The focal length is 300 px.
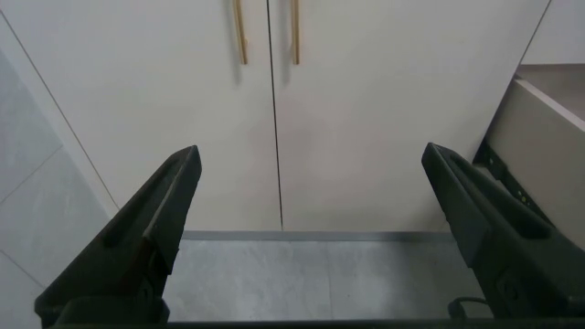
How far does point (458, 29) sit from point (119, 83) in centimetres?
57.3

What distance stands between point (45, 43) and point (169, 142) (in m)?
0.247

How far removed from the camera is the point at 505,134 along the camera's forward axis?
1.890ft

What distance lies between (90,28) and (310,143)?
0.420 metres

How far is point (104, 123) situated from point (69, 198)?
0.629ft

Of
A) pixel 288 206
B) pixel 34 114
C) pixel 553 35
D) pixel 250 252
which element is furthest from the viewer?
pixel 250 252

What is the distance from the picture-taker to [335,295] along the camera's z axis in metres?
0.812

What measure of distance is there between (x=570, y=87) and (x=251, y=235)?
33.39 inches

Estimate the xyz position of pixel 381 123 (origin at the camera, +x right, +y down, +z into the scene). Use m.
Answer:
(0.174, -0.087, 0.587)

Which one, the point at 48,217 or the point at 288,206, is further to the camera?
the point at 288,206

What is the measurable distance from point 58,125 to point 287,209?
1.691 ft

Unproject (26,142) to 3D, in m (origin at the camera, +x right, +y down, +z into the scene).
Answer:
(-0.475, -0.047, 0.532)

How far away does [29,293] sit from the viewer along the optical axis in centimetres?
54.9

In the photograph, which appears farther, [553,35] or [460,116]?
[460,116]

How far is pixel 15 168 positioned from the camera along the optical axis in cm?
51.3

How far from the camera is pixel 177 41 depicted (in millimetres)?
479

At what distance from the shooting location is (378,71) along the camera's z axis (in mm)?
516

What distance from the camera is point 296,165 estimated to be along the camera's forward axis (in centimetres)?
66.3

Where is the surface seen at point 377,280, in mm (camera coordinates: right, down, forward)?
(237, 313, 840)

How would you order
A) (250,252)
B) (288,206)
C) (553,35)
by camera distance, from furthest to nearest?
(250,252)
(288,206)
(553,35)

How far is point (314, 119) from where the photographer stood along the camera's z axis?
58.1cm

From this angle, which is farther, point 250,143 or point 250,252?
point 250,252

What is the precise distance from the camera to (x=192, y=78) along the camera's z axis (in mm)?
521
